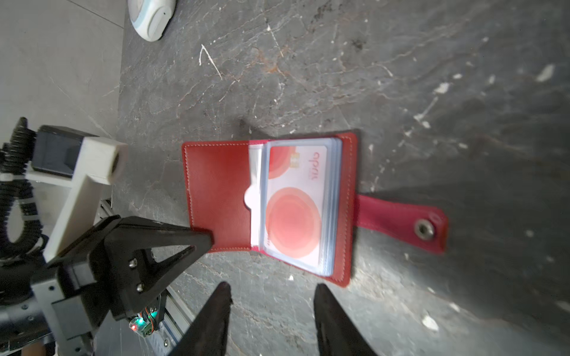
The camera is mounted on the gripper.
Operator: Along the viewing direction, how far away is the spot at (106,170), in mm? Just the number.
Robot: 151
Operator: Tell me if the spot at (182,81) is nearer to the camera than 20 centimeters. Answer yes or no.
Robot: No
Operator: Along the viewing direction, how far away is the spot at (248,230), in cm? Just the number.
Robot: 20
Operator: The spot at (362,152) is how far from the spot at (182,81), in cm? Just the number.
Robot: 28
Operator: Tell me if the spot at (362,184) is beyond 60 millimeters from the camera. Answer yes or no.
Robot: Yes
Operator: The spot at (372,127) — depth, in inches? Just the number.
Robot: 5
